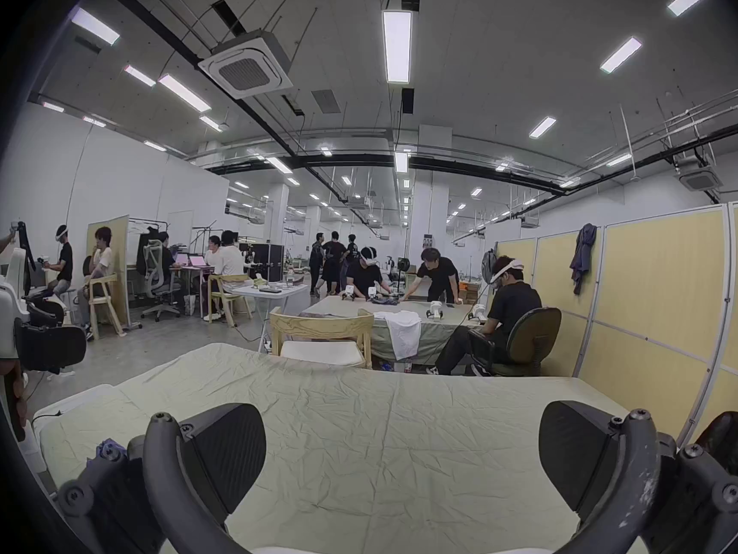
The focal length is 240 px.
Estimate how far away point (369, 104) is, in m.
5.26
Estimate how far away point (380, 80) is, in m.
4.31
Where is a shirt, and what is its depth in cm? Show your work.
Location: (366, 277)
Endpoints: (353, 262), (374, 285)
Apparent size = √((374 − 353)² + (285 − 262)²) = 31 px
Real size ≈ 42.6 cm
Depth = focal length × real size ÷ apparent size = 240 × 42.6 ÷ 31 = 329.8 cm
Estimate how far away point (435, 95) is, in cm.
487.3
